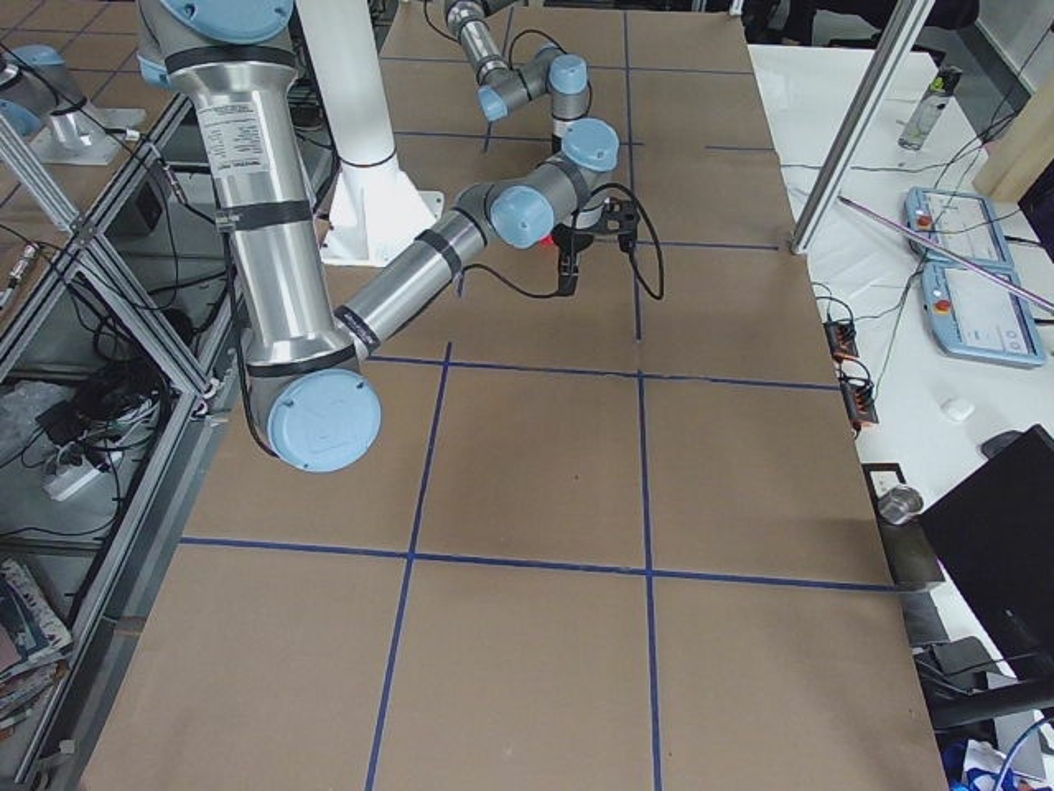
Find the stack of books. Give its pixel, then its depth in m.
(35, 646), 1.531 m
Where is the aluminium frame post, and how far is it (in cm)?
(875, 99), 111.5 cm
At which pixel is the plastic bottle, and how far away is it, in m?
(919, 129), 1.812 m
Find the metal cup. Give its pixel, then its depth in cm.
(898, 506), 108.6 cm
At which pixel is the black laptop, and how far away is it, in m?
(993, 538), 0.859 m
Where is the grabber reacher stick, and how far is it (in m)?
(987, 274), 1.509 m
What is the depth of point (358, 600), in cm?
98.1
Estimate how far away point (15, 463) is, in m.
1.95
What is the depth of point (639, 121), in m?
1.77
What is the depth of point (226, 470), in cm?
111.5
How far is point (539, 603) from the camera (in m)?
0.98
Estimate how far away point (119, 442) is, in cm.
195.6
